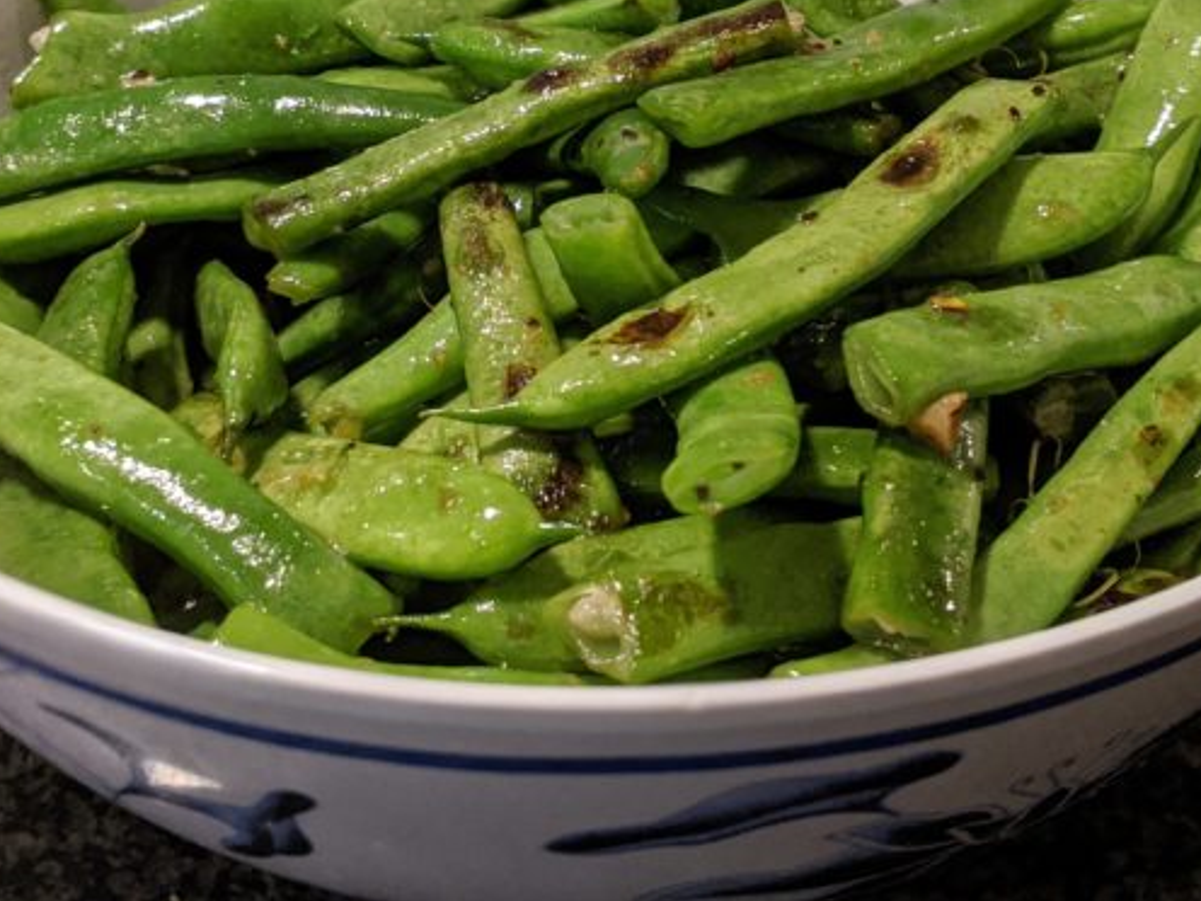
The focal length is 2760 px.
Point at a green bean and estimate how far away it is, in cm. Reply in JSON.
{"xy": [785, 270], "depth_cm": 29.0}
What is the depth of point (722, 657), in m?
0.273
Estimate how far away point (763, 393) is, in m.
0.279
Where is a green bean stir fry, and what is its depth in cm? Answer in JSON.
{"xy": [640, 289], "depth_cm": 29.9}
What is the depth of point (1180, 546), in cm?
29.7
